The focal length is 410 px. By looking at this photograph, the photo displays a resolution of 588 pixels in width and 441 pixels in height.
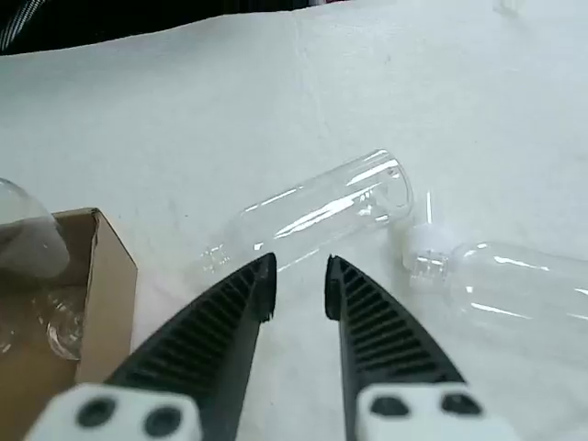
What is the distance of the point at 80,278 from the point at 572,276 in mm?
253

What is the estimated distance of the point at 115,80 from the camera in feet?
1.118

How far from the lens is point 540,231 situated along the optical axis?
0.226 m

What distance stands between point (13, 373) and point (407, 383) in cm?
20.3

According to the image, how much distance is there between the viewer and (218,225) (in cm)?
24.4

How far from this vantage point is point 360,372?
0.088m

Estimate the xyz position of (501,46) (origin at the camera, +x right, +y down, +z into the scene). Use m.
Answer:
(0.157, -0.138, 0.330)

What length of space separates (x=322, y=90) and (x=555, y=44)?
0.189 metres

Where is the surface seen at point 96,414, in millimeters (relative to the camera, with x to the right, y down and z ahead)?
(-36, 34, 73)

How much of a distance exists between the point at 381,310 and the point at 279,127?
8.11 inches

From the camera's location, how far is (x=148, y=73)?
0.343 meters

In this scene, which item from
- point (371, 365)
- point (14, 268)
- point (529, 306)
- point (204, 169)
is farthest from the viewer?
point (204, 169)

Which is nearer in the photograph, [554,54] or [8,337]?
[8,337]

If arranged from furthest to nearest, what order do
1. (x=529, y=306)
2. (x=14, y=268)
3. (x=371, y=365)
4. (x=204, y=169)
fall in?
1. (x=204, y=169)
2. (x=529, y=306)
3. (x=14, y=268)
4. (x=371, y=365)

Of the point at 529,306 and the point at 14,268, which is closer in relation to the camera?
the point at 14,268

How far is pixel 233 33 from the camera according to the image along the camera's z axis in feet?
1.211

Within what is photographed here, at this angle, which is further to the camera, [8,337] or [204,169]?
[204,169]

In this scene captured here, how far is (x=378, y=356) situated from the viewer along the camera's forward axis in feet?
0.303

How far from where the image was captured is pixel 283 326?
0.206 m

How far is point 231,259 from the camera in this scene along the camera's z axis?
0.230m

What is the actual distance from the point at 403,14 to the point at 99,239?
32.0cm

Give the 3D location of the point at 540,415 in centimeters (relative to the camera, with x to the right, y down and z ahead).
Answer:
(10.2, 8.4, 17.8)

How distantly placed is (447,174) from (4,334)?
258 millimetres
